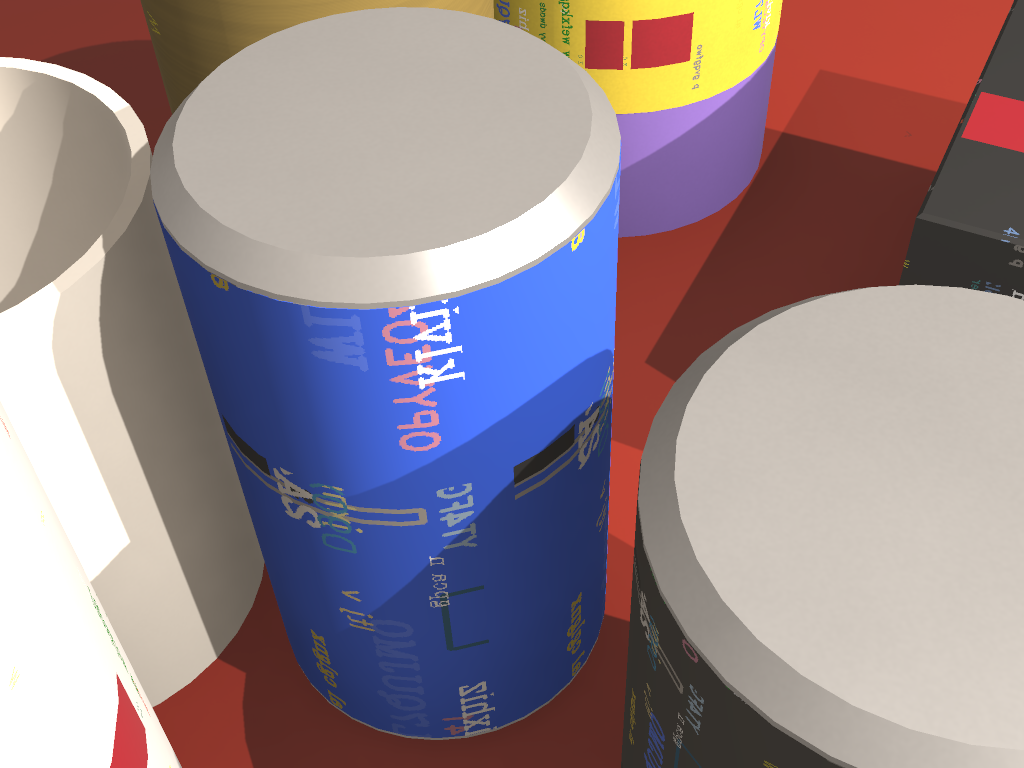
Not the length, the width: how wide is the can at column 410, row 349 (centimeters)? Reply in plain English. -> Looks like 6.3 centimeters.
